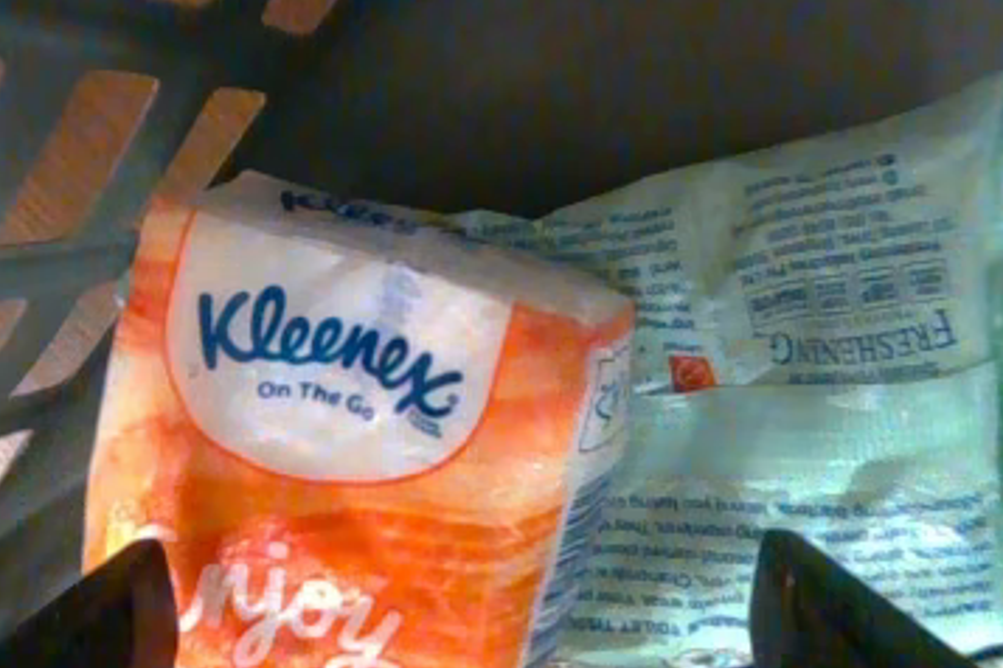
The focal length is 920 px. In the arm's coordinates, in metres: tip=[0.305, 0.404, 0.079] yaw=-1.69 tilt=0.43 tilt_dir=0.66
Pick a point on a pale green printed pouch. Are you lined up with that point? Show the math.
Pale green printed pouch: at (833, 262)
Where the gripper would land: (461, 584)
Gap right in the picture ≈ 0.035 m
Gap up in the picture ≈ 0.032 m
Picture right, in the arm's axes = (cos(yaw), sin(yaw)) = (cos(-1.69), sin(-1.69)) = (-0.119, -0.993)
Picture up, in the arm's axes = (-sin(yaw), cos(yaw)) = (0.993, -0.119)
Move = gap right × picture right + gap up × picture up = 0.035 × (-0.119, -0.993) + 0.032 × (0.993, -0.119) = (0.028, -0.039) m
Goal = tip + move = (0.305, 0.404) + (0.028, -0.039) = (0.333, 0.365) m
Distance to move = √(0.028² + (-0.039)²) = 0.048 m
Lined up (within 0.02 m)? 0.048 ≥ 0.02, so no
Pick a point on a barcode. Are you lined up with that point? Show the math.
Barcode: at (588, 503)
Where the gripper would land: (461, 584)
Gap right in the picture ≈ 0.010 m
Gap up in the picture ≈ 0.005 m
Picture right, in the arm's axes = (cos(yaw), sin(yaw)) = (cos(-1.69), sin(-1.69)) = (-0.119, -0.993)
Picture up, in the arm's axes = (-sin(yaw), cos(yaw)) = (0.993, -0.119)
Move = gap right × picture right + gap up × picture up = 0.010 × (-0.119, -0.993) + 0.005 × (0.993, -0.119) = (0.004, -0.011) m
Goal = tip + move = (0.305, 0.404) + (0.004, -0.011) = (0.309, 0.393) m
Distance to move = √(0.004² + (-0.011)²) = 0.012 m
Lined up (within 0.02 m)? 0.012 < 0.02, so yes
